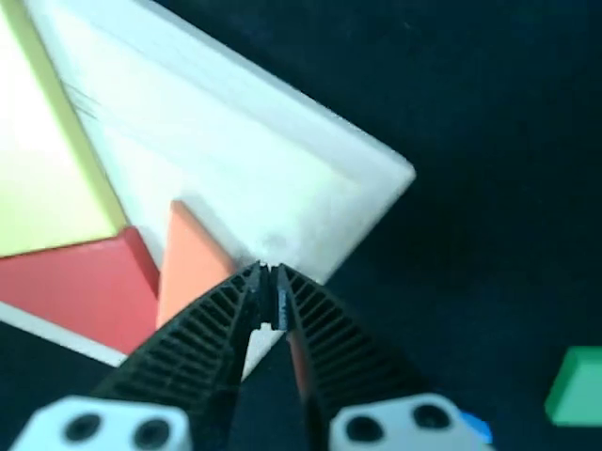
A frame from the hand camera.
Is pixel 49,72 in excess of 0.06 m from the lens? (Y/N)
Y

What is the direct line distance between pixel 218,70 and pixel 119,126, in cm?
Roughly 3.3 cm in a straight line.

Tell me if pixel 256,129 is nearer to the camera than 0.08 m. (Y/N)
N

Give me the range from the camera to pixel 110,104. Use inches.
4.6 in or so.

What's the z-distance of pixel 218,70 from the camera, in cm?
11.1 cm, roughly.

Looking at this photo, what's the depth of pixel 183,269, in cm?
About 13.8 cm.

